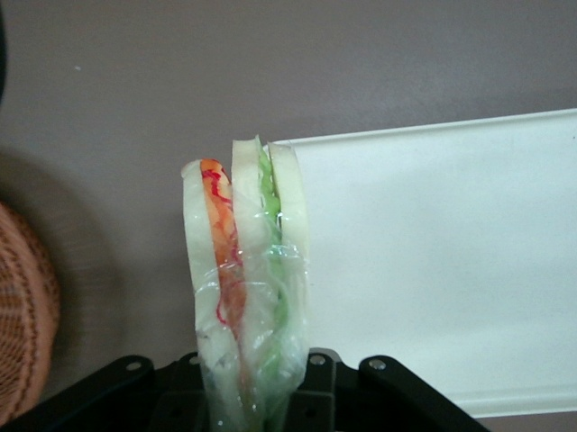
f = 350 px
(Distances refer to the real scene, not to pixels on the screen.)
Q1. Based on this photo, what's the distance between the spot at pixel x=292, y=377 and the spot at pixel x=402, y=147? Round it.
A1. 24 centimetres

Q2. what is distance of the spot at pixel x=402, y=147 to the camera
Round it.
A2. 31 centimetres

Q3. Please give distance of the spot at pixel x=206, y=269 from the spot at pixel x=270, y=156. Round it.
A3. 6 centimetres

